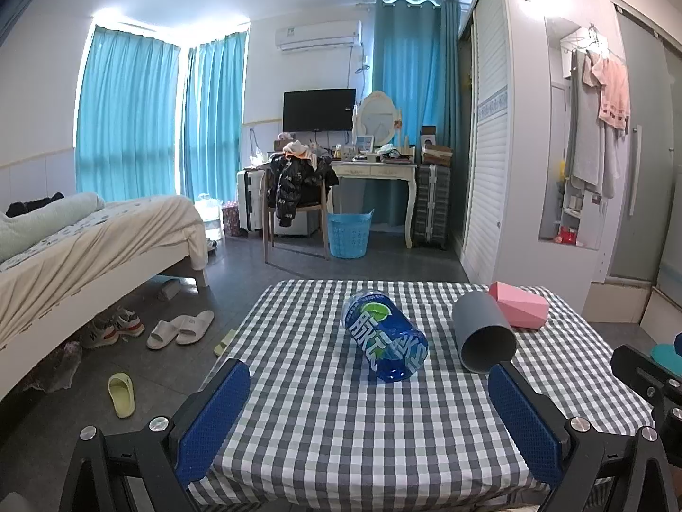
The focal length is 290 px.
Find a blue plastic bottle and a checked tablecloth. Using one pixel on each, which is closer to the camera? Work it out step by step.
Blue plastic bottle: at (385, 333), depth ≈ 30.0 cm
Checked tablecloth: at (355, 420), depth ≈ 26.1 cm
Comparison: 26.1 < 30.0
Closer: checked tablecloth
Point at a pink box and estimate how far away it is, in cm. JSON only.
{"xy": [519, 308], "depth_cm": 39.1}
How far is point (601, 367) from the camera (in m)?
0.309
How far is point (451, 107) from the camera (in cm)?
225.2
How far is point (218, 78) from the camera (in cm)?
249.4
